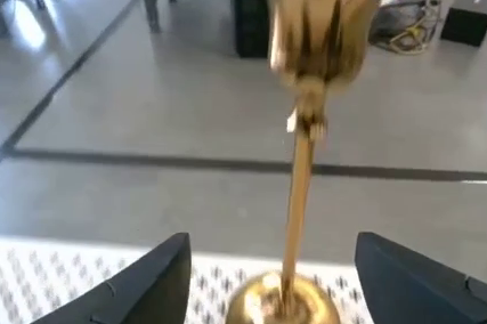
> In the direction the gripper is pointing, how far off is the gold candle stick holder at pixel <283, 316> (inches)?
2.9 in
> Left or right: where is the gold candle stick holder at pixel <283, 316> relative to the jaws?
Right
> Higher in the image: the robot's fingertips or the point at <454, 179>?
The point at <454, 179>
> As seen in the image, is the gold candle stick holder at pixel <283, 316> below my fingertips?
Yes
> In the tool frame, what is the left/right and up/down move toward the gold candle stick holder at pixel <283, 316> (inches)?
0.4 in right / 3.3 in down
